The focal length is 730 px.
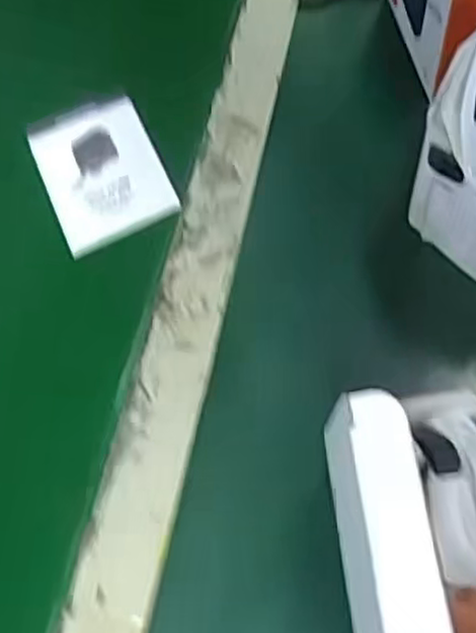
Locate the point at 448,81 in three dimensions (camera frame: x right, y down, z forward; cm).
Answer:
(9.2, -10.3, 30.1)

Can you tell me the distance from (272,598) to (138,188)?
0.243 metres

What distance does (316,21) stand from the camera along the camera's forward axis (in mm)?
484

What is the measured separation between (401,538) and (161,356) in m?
0.223

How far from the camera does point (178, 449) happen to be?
39.9cm

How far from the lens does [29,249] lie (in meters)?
0.545

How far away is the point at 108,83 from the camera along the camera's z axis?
36.59 inches

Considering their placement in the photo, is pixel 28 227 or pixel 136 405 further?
pixel 28 227

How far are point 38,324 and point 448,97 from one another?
0.373 meters

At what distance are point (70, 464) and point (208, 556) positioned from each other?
9.21 inches

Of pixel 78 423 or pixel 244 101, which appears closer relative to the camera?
pixel 244 101

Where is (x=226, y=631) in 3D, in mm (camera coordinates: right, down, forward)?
(-4, 148, 383)

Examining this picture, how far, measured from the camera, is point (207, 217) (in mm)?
440

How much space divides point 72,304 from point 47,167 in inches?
4.94

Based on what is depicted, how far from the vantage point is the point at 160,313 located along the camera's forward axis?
0.425 meters

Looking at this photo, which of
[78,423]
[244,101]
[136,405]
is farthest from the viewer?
[78,423]

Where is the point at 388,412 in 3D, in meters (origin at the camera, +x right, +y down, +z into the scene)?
(0.045, 0.028, 0.222)

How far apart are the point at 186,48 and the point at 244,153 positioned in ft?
1.567

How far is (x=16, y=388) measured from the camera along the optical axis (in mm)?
587

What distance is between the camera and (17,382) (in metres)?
0.585

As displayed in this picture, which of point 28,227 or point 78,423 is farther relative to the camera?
point 78,423

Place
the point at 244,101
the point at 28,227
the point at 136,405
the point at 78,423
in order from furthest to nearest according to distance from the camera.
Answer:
the point at 78,423 > the point at 28,227 > the point at 244,101 > the point at 136,405

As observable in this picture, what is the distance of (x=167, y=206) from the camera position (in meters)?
0.455
